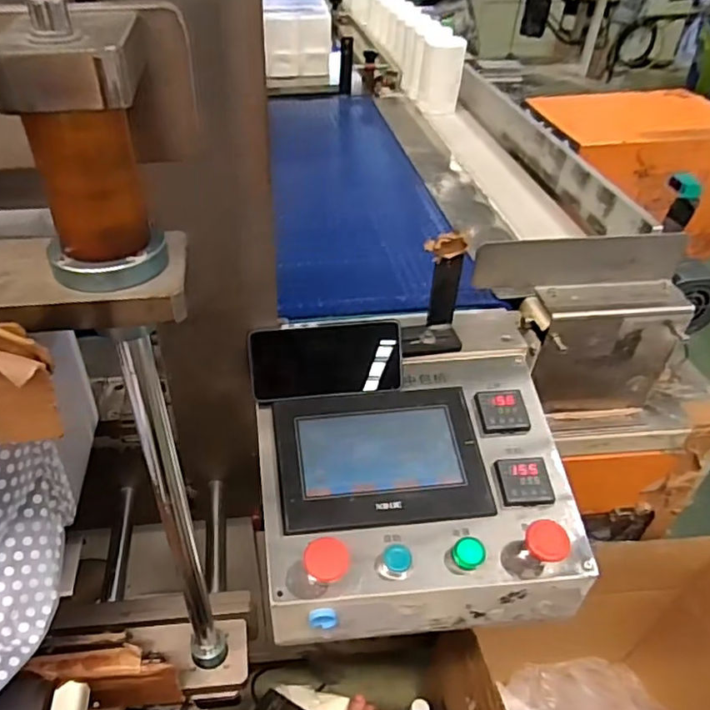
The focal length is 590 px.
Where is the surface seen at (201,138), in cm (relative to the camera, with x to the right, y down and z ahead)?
(-13.3, -17.7, 51.4)

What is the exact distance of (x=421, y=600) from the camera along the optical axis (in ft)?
1.76

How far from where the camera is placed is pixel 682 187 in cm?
78.0

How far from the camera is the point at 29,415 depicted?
273 mm

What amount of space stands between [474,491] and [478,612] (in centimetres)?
12.0

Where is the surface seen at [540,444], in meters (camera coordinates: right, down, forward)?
(0.187, 0.097, 0.619)

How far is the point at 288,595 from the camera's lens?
505 mm

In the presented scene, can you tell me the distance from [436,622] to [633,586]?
2.462 ft

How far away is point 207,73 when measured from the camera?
49.2 centimetres

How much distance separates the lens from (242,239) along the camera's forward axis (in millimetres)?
564

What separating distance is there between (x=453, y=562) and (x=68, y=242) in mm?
434

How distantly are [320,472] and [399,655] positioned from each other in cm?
76.7

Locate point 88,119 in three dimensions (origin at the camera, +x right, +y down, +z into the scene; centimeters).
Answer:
(-10.3, -8.8, 23.1)

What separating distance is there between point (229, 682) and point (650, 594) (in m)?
0.92

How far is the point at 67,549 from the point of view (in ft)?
1.49

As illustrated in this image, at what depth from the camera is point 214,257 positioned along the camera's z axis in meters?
0.56

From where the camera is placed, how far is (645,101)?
1.20 meters

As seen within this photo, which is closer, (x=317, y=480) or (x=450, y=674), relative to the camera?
(x=317, y=480)

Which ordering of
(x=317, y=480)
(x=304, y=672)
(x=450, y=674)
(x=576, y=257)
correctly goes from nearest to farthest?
(x=317, y=480), (x=576, y=257), (x=450, y=674), (x=304, y=672)

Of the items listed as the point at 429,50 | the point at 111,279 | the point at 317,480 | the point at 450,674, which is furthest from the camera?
the point at 429,50

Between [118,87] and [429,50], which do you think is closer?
[118,87]

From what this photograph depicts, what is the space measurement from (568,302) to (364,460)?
0.34 metres

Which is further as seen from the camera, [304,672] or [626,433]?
[304,672]
